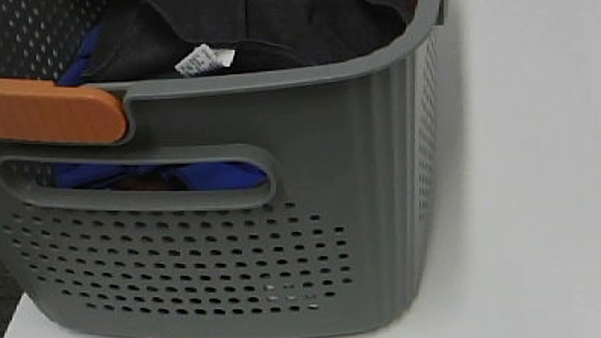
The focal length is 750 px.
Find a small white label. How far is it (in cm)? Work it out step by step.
Position in the image: (202, 59)
Edges: (177, 64), (233, 53)
Size in the image = √((233 − 177)² + (64 − 53)²) = 57 px
Actual size ≈ 3.5 cm
Distance from the camera = focal length × actual size ÷ size in the image = 750 × 3.5 ÷ 57 = 46.1 cm
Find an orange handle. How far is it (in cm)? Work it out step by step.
Position in the image: (18, 106)
Edges: (20, 142), (24, 80)
Size in the image = √((24 − 20)² + (142 − 80)²) = 62 px
Actual size ≈ 2.6 cm
Distance from the camera = focal length × actual size ÷ size in the image = 750 × 2.6 ÷ 62 = 31.5 cm
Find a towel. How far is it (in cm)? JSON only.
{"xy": [253, 5], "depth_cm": 51.3}
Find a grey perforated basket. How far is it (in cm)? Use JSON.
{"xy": [221, 247], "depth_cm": 36.4}
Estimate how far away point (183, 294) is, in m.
0.40
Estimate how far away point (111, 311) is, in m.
0.41
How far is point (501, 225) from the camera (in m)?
0.49
